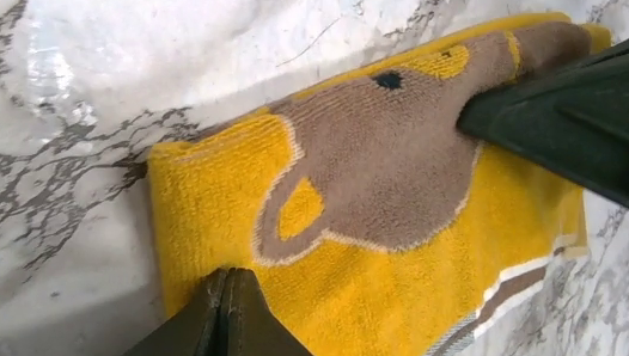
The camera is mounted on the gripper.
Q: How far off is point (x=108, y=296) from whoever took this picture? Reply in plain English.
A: About 12.7 centimetres.
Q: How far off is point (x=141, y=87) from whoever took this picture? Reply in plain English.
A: About 13.3 centimetres.
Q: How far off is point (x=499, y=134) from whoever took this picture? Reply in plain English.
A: About 22.7 centimetres.
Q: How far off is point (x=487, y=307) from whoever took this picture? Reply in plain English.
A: About 25.0 centimetres.
